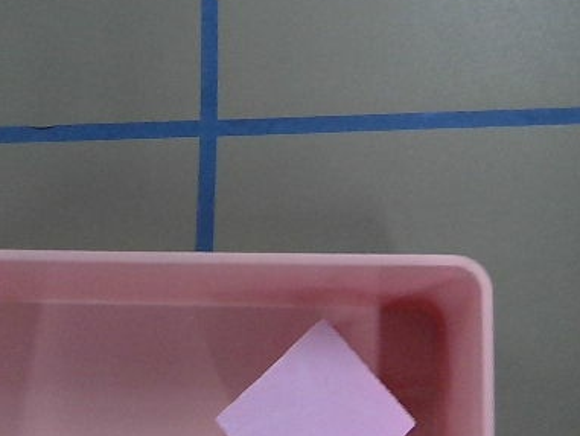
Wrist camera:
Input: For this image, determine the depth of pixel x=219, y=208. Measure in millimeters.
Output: 398 millimeters
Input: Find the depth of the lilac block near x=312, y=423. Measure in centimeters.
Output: 31 centimeters
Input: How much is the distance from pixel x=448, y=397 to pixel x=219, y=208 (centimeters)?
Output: 16 centimeters
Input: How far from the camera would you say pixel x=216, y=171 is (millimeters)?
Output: 403 millimeters
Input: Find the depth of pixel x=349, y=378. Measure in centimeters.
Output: 31 centimeters
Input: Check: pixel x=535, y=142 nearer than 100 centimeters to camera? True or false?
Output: true
